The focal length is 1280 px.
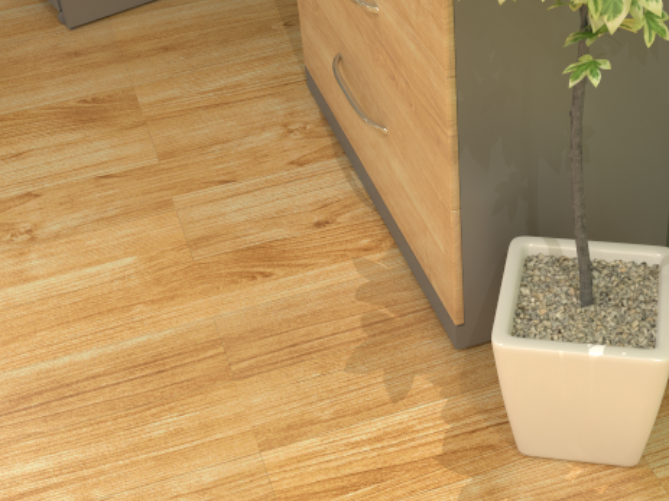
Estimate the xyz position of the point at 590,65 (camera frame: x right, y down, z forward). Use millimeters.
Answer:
(358, -259, 1773)

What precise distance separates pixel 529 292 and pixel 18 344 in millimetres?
1117

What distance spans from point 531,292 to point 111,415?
87 cm

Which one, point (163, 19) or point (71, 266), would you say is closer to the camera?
point (71, 266)

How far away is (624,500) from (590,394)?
0.74ft

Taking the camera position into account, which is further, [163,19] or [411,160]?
[163,19]

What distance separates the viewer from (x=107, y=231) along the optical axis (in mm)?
3013

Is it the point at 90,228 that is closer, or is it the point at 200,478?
the point at 200,478

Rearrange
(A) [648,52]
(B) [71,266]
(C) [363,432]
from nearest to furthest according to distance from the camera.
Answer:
(A) [648,52]
(C) [363,432]
(B) [71,266]

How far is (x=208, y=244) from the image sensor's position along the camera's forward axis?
9.65 ft

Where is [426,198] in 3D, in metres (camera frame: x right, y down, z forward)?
(0.18, -0.10, 2.51)

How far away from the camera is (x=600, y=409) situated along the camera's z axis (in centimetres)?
220

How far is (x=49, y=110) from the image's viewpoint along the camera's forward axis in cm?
346

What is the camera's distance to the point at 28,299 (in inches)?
112

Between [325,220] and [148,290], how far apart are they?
1.46ft

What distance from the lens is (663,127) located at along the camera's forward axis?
7.87 feet

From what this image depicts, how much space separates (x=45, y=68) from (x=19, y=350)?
1185mm

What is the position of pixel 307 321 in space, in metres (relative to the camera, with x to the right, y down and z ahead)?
(-0.06, 0.15, 2.71)

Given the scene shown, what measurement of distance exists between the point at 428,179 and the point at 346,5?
0.52 metres

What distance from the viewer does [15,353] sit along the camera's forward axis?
2710mm

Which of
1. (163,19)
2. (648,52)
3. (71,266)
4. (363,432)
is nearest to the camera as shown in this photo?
(648,52)

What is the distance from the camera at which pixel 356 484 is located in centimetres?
235

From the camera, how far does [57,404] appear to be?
258 centimetres
